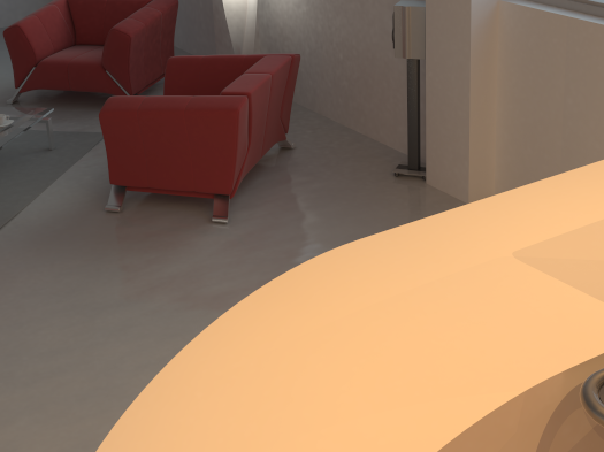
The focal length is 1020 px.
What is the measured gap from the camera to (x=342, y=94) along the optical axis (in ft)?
24.1

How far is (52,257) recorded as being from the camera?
5.71 m

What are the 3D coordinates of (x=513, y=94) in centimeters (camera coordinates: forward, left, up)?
(580, -120, 75)

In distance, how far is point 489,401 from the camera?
1.40 meters

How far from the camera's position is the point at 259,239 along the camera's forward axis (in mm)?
5791

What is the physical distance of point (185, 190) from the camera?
6108mm

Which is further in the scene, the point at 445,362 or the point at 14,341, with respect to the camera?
the point at 14,341

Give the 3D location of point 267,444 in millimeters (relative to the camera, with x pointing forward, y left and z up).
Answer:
(1474, 50, -308)

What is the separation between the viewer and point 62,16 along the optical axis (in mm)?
8414

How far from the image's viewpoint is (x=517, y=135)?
231 inches

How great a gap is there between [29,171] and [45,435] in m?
3.02

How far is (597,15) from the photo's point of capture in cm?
524

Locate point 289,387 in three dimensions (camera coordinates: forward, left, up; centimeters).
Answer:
(153, 2, -24)

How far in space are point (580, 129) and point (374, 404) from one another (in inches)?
168

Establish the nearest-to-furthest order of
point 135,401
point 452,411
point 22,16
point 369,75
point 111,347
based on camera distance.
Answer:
point 452,411 → point 135,401 → point 111,347 → point 369,75 → point 22,16

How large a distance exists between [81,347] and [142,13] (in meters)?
3.90

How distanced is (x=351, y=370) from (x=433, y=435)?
19cm

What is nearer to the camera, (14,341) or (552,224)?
(552,224)

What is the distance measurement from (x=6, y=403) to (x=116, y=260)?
4.39 ft

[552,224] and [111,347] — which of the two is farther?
[111,347]

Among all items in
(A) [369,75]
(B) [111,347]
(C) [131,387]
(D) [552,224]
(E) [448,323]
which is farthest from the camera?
(A) [369,75]

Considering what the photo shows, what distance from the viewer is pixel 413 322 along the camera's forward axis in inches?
62.0

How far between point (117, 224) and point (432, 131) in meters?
1.98
